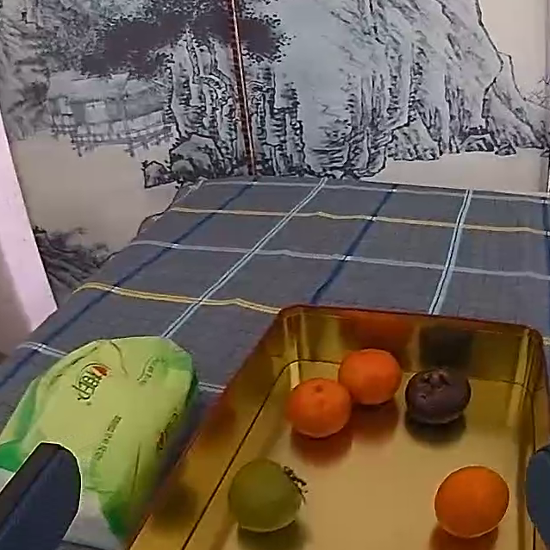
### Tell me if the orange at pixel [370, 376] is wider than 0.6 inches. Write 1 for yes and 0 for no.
1

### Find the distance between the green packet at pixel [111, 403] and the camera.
10.8 inches.

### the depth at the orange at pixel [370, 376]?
12.7 inches.

